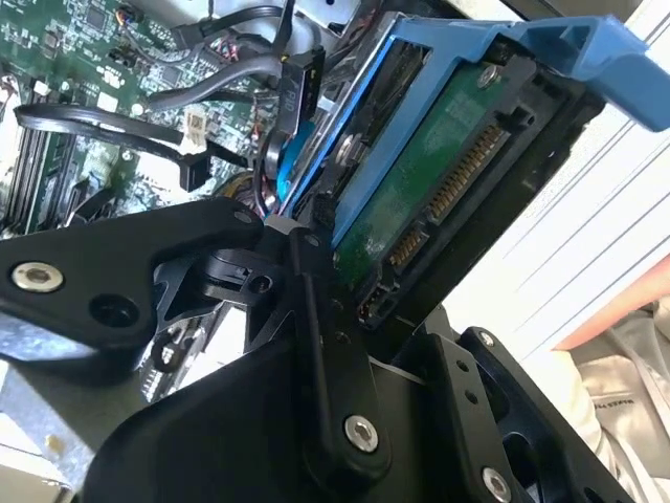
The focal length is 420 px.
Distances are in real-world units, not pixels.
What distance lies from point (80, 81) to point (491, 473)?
0.364m

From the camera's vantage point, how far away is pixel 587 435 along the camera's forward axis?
54.2 cm

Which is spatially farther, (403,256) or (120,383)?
(403,256)

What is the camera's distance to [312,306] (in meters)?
0.086

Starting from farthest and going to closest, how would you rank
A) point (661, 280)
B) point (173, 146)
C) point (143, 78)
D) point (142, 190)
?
point (661, 280)
point (142, 190)
point (143, 78)
point (173, 146)

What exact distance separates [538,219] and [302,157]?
0.261m

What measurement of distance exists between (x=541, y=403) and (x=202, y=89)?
140 millimetres

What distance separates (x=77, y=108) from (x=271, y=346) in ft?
0.604

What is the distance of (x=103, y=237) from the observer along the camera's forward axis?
3.00 inches

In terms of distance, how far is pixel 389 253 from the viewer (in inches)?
4.13

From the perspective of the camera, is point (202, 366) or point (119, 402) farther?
point (202, 366)

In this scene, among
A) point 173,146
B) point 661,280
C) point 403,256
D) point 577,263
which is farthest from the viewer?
point 661,280

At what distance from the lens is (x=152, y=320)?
6.7 cm

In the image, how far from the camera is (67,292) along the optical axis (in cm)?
6.3

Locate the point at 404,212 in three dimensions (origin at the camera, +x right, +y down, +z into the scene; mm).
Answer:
(18, -10, 105)

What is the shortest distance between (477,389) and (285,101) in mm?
96

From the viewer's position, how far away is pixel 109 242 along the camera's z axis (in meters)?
0.076

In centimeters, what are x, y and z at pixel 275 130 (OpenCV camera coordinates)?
(-3.2, -6.7, 23.0)

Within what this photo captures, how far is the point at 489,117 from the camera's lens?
3.47 inches

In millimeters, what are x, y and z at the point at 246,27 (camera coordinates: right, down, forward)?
(-62, -159, 294)

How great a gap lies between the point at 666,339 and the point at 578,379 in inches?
9.20

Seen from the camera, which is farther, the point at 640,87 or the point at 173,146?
the point at 173,146

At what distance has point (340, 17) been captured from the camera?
219 mm
